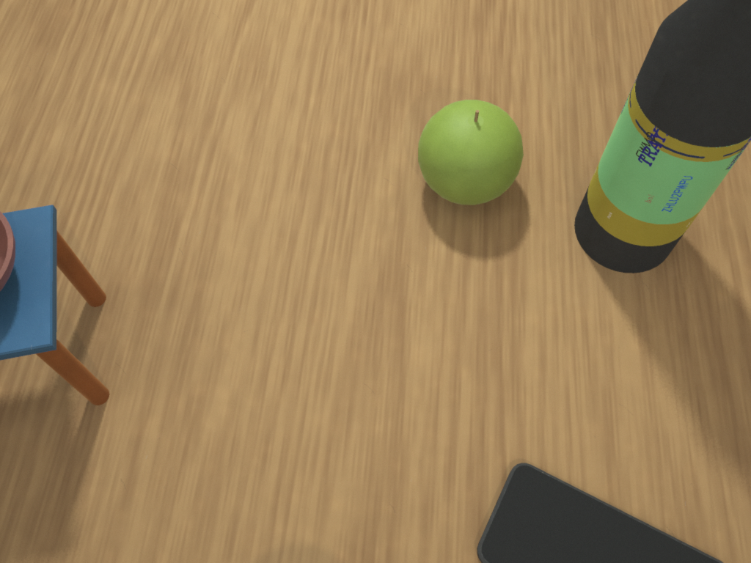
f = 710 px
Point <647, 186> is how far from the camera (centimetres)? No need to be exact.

45 cm

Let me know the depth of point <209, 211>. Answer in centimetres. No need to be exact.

57 cm

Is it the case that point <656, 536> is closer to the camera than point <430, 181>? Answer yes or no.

yes

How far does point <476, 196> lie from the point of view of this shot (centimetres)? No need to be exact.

53 cm

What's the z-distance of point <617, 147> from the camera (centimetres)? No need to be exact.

46 cm

